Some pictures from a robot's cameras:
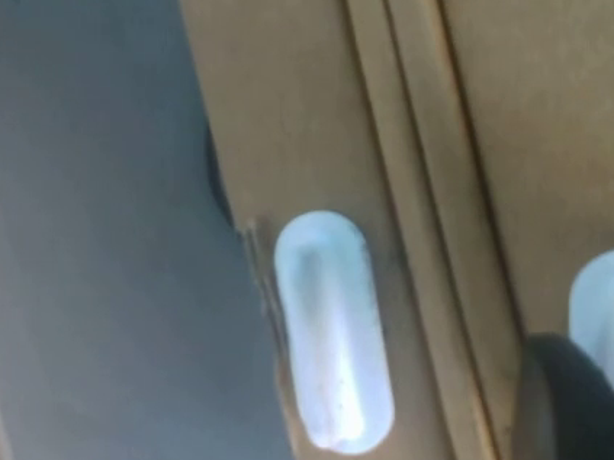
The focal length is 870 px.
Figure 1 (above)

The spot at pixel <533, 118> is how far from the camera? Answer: 12.4 cm
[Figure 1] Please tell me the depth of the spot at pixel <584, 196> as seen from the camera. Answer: 12.3 cm
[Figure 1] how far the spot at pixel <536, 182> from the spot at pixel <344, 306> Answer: 3.4 cm
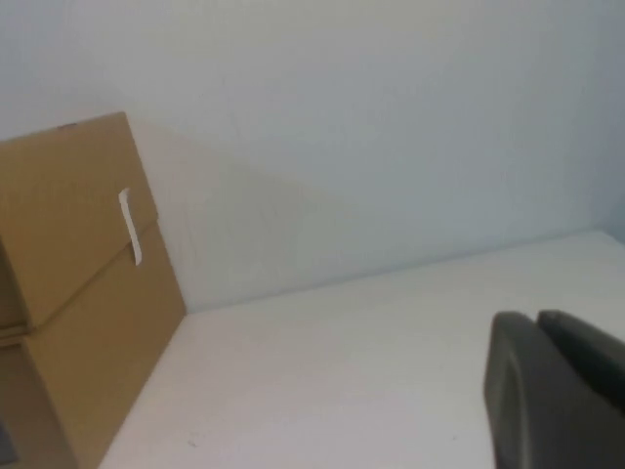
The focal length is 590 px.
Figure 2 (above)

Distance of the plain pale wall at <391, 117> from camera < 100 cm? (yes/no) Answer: yes
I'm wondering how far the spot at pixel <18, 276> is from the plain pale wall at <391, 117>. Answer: 45.1 cm
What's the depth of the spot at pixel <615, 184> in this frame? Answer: 73.1 cm
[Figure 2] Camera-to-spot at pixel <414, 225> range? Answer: 76.1 cm
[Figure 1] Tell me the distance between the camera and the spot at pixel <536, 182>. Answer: 12.5 cm
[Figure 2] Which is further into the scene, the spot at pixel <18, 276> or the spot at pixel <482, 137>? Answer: the spot at pixel <482, 137>
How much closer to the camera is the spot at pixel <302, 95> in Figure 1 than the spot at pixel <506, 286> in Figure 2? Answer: 51.7 cm
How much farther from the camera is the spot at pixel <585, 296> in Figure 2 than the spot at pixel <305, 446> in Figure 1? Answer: 45.2 cm
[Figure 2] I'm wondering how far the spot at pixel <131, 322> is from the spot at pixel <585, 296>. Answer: 46.2 cm
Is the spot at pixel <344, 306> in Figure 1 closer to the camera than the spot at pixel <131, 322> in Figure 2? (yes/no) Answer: yes
